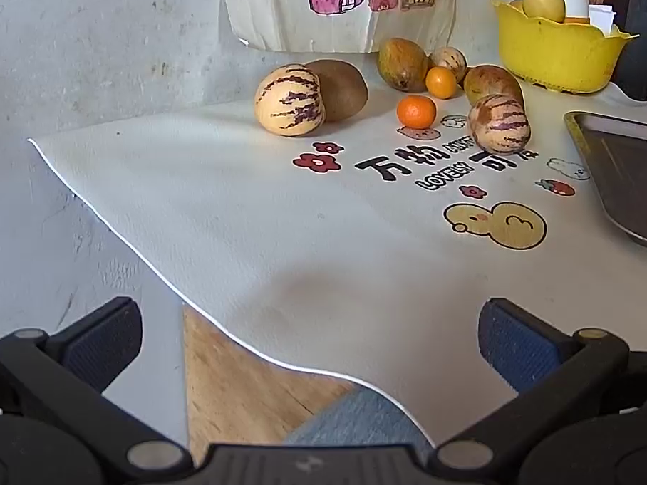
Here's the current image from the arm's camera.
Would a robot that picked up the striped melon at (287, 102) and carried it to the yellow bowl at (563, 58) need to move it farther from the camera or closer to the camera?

farther

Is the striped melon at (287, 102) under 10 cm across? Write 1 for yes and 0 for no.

1

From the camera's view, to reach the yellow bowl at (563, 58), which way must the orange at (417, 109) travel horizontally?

right

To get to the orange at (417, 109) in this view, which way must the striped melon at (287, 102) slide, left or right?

right

